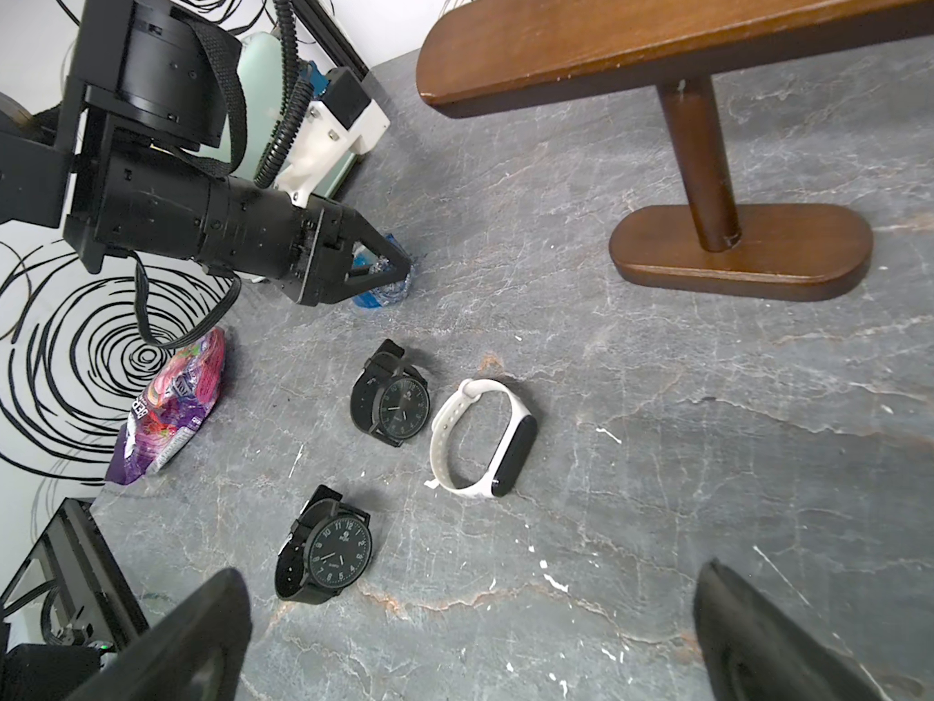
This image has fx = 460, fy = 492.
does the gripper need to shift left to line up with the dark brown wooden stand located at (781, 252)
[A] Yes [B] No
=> B
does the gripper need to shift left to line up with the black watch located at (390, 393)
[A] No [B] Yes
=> B
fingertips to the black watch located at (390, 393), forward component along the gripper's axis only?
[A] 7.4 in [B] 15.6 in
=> A
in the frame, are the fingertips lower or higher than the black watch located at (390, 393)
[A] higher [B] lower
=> B
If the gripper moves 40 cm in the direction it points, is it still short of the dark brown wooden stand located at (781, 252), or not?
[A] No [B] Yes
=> A
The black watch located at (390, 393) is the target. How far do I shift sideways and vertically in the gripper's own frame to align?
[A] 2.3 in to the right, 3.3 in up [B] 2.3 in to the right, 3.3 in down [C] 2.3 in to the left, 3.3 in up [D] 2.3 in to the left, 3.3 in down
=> D
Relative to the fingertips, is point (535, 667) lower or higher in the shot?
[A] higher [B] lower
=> B
